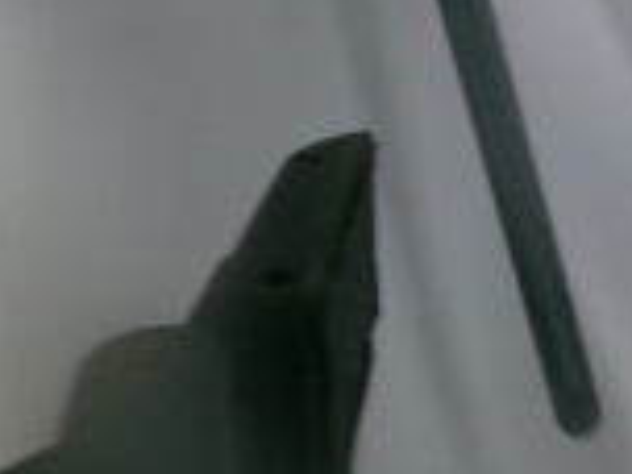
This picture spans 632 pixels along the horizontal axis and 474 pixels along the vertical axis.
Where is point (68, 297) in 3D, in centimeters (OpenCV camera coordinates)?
(-4.6, 1.1, 18.6)

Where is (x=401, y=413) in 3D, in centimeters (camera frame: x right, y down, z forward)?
(1.6, 3.2, 16.6)

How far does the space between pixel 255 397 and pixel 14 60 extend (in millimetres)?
147

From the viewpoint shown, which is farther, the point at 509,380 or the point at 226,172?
the point at 226,172

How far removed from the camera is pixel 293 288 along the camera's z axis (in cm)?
7.4

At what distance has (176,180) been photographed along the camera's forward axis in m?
0.186

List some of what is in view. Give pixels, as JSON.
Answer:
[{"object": "pencil", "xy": [488, 114]}]

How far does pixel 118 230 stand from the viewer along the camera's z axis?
0.187m

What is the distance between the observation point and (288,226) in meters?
0.084

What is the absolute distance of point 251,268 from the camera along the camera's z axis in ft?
0.255

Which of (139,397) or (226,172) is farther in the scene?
(226,172)

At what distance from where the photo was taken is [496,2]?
7.07 inches

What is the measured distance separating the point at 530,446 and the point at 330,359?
0.096 m

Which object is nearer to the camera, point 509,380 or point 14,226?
point 509,380

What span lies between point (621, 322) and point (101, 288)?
3.90 inches

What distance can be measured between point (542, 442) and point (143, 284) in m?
0.081

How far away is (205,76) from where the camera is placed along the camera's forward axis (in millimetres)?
190

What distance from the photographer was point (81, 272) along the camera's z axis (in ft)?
0.613
